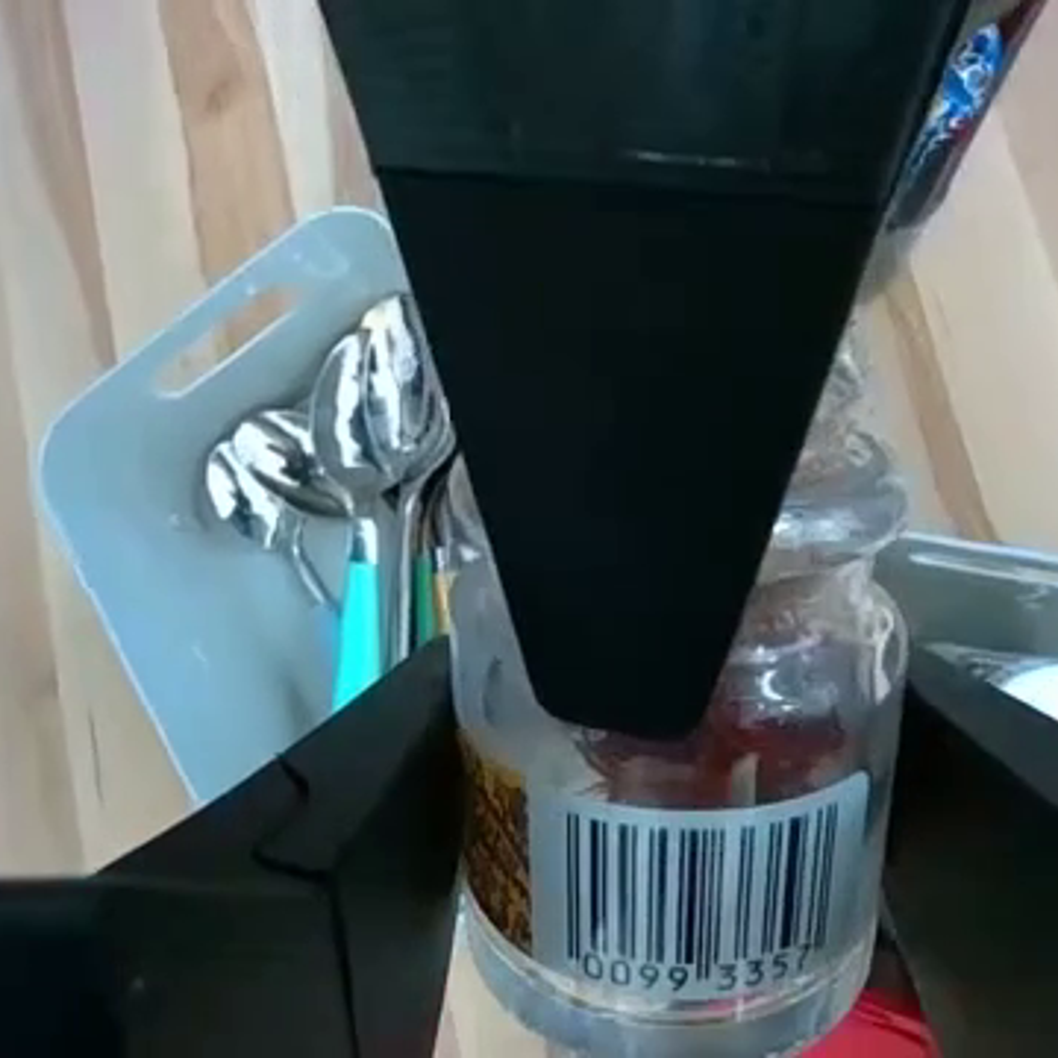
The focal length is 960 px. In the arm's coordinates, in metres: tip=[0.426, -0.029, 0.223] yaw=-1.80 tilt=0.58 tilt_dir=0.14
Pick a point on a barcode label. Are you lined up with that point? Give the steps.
Barcode label: at (677, 839)
Going straight down, the gripper lands at: (675, 686)
Offset right in the image ≈ 0.005 m
Offset up in the image ≈ -0.012 m
Image right, in the arm's axes = (cos(yaw), sin(yaw)) = (cos(-1.80), sin(-1.80)) = (-0.227, -0.974)
Image up, in the arm's axes = (-sin(yaw), cos(yaw)) = (0.974, -0.227)
Move = offset right × image right + offset up × image up = 0.005 × (-0.227, -0.974) + (-0.012) × (0.974, -0.227) = (-0.013, -0.002) m
Goal = tip + move = (0.426, -0.029) + (-0.013, -0.002) = (0.413, -0.031) m
Distance to move = √((-0.013)² + (-0.002)²) = 0.013 m
Lined up (within 0.02 m)? 0.013 < 0.02, so yes
